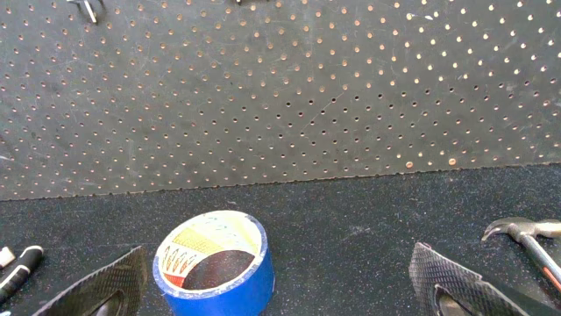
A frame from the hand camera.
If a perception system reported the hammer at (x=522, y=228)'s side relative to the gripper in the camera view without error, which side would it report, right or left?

right

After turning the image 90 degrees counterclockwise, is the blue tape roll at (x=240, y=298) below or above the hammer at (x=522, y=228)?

below

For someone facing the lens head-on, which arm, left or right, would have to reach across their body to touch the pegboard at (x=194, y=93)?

left

